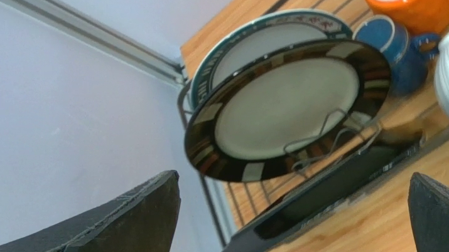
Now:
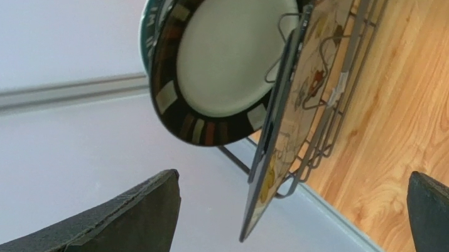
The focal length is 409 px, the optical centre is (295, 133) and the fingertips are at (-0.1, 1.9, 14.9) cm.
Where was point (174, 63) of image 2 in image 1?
[236, 92]
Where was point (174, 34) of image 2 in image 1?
[259, 72]
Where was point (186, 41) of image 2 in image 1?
[258, 80]
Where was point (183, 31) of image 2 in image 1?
[264, 73]
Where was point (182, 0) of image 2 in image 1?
[288, 52]
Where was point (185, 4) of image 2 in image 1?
[286, 55]
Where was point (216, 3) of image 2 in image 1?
[302, 68]
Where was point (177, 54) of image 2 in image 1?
[243, 87]
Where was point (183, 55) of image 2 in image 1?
[246, 90]
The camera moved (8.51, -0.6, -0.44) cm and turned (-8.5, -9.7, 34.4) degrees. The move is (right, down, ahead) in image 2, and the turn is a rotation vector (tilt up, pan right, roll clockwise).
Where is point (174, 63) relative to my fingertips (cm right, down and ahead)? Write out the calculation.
Match in image 1: (236, 92)
Lens distortion: small
Without the rotation = (236, 92) rotated by (8.5, 9.7, -34.4) degrees = (271, 55)
Parallax in x = 271 - 174 = 97 px
Pixels from centre = 271 - 295 = -24 px
Depth = (focal length * move right - pixels from centre * move ahead) / parallax = (409 * 8.51 - (-24) * (-0.44)) / 97 = (3480.59 - 10.56) / 97 = 3470.03 / 97 = 35.8 cm
Right of the camera = (x - centre x) * depth / focal length = (174 - 295) * 35.8 / 409 = -10.6 cm
Down from the camera = (y - centre y) * depth / focal length = (63 - 133) * 35.8 / 409 = -6.1 cm
From the fingertips = (right, down, depth) - fingertips = (-10.6, -6.1, 35.8) - (-0.1, 1.9, 14.9) = (-10.5, -8.0, 20.9) cm
Between the fingers? no
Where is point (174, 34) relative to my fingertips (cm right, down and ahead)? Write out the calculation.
Match in image 1: (259, 72)
Lens distortion: small
Without the rotation = (259, 72) rotated by (8.5, 9.7, -34.4) degrees = (278, 24)
Parallax in x = 278 - 174 = 104 px
Pixels from centre = 278 - 295 = -17 px
Depth = (focal length * move right - pixels from centre * move ahead) / parallax = (409 * 8.51 - (-17) * (-0.44)) / 104 = (3480.59 - 7.48) / 104 = 3473.11 / 104 = 33.4 cm
Right of the camera = (x - centre x) * depth / focal length = (174 - 295) * 33.4 / 409 = -9.9 cm
Down from the camera = (y - centre y) * depth / focal length = (34 - 133) * 33.4 / 409 = -8.1 cm
From the fingertips = (right, down, depth) - fingertips = (-9.9, -8.1, 33.4) - (-0.1, 1.9, 14.9) = (-9.8, -10.0, 18.5) cm
Between the fingers? no
